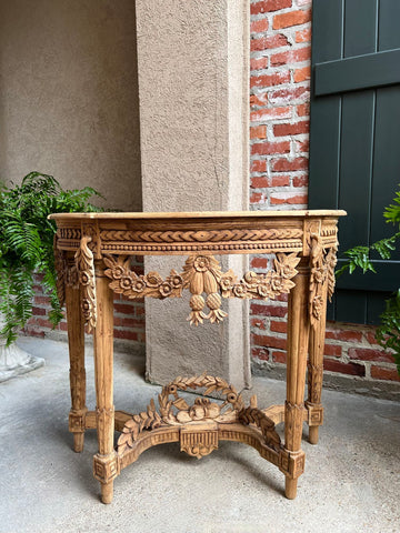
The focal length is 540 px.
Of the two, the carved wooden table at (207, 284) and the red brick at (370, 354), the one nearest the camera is the carved wooden table.
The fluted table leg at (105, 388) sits 5 feet from the camera.
